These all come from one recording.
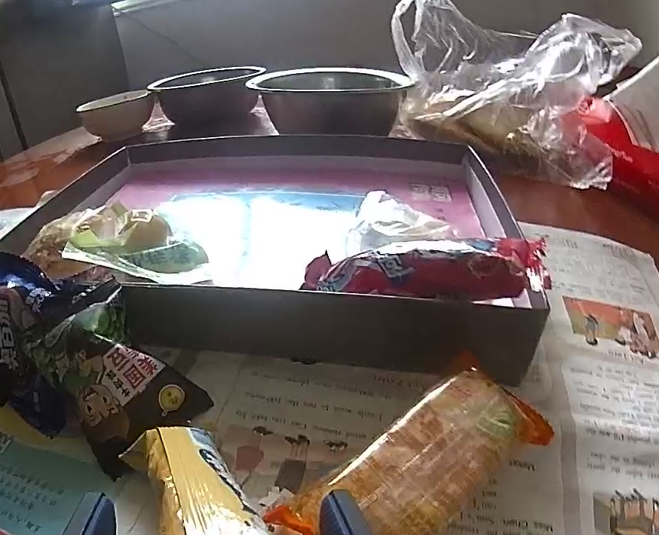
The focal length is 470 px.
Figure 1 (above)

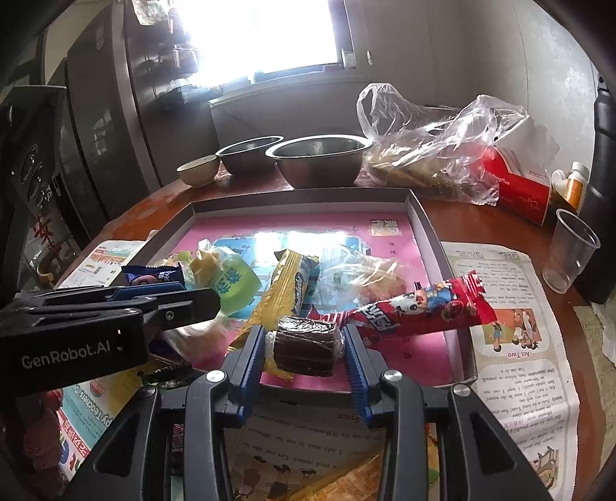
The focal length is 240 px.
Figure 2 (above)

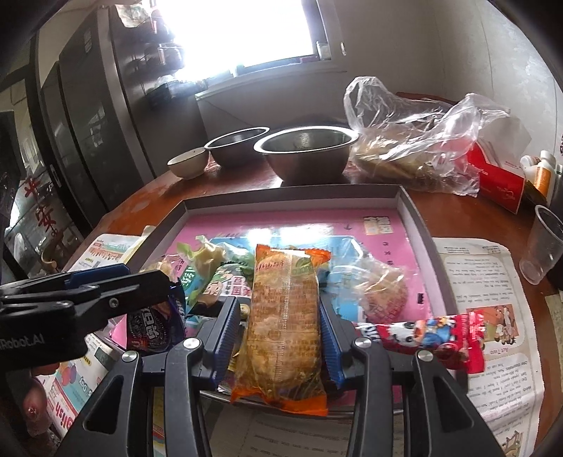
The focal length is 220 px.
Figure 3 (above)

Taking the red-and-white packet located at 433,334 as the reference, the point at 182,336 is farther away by 5.4 cm.
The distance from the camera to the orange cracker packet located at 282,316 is 10.4 cm.
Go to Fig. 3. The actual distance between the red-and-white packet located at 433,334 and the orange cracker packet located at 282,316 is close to 8.1 cm.
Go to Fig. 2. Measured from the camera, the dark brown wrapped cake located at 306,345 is 10.5 cm away.
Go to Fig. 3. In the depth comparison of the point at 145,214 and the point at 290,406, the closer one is the point at 290,406.
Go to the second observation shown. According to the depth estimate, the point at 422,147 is 24.2 cm from the camera.
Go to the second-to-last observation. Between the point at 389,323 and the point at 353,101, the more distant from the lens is the point at 353,101.
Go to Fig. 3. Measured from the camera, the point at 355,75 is 85.5 cm away.
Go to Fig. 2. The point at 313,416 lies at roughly 12.2 cm from the camera.
